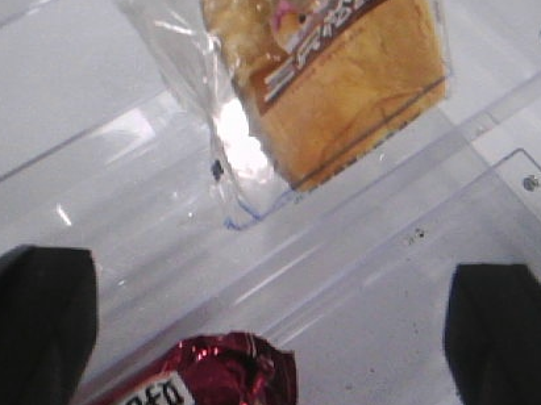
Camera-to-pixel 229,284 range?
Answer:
about 343 millimetres
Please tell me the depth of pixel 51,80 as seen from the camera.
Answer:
about 388 millimetres
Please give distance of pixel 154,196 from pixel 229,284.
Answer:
about 65 millimetres
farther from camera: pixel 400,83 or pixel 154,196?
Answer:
pixel 154,196
